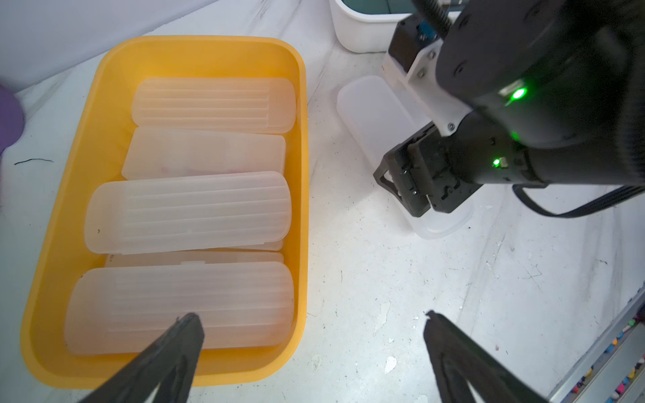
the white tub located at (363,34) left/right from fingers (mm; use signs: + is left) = -69
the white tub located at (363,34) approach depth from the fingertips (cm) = 33.8
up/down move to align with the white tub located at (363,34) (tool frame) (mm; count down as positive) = -140
